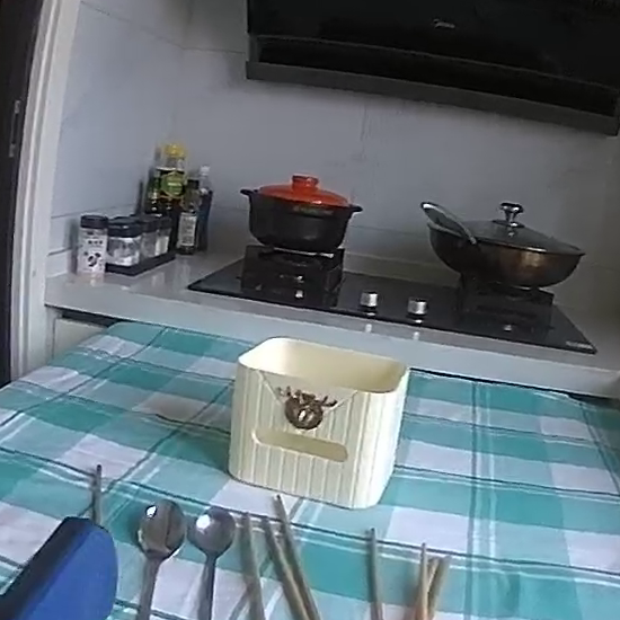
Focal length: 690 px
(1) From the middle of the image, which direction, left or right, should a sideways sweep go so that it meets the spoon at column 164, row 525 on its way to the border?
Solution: left
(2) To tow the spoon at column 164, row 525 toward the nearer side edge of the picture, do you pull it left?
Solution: yes
